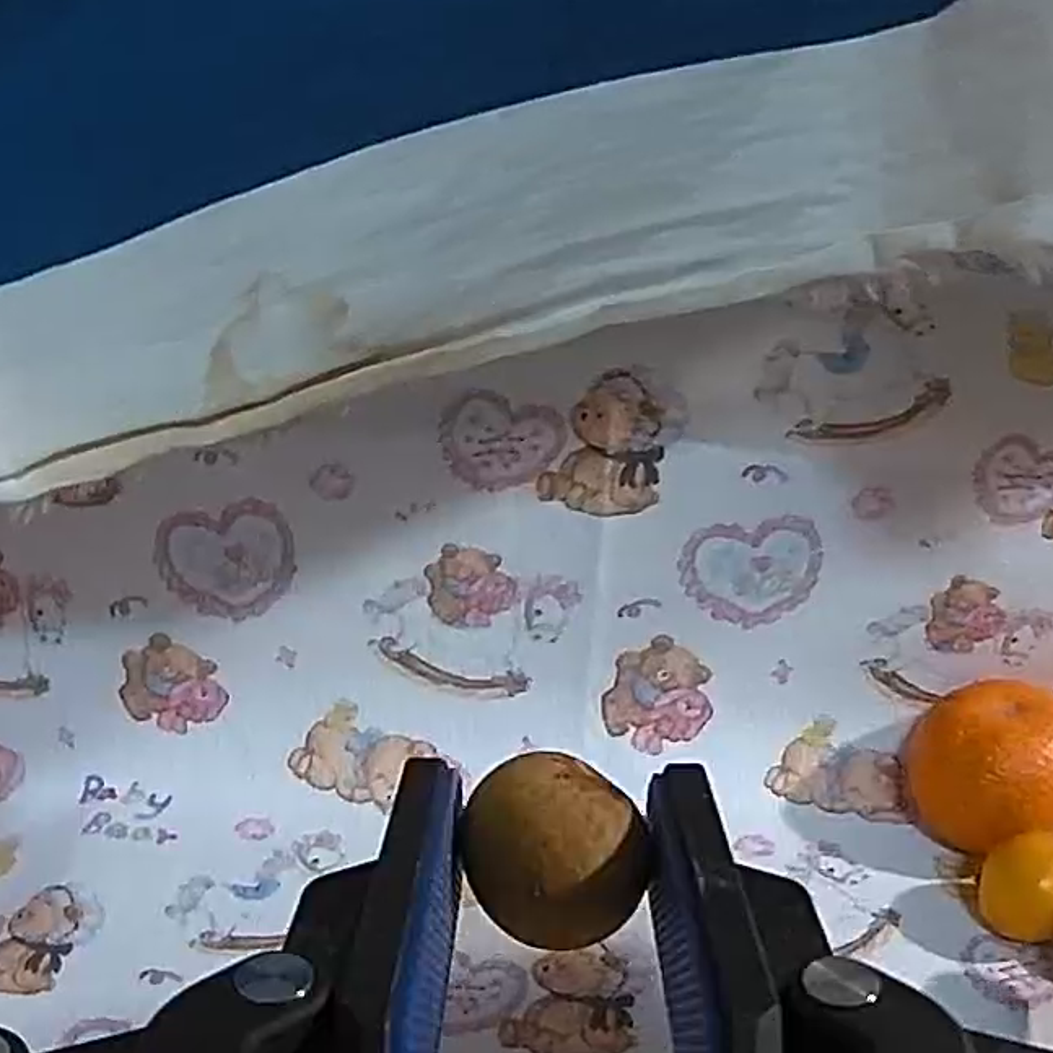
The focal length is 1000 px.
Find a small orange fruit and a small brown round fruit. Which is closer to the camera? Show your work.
Small orange fruit: pixel (995, 764), depth ≈ 22.8 cm
Small brown round fruit: pixel (560, 858), depth ≈ 10.6 cm
Depths: 10.6 < 22.8
Answer: small brown round fruit
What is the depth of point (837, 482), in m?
0.24
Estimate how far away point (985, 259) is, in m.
0.15
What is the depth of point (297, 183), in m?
0.17
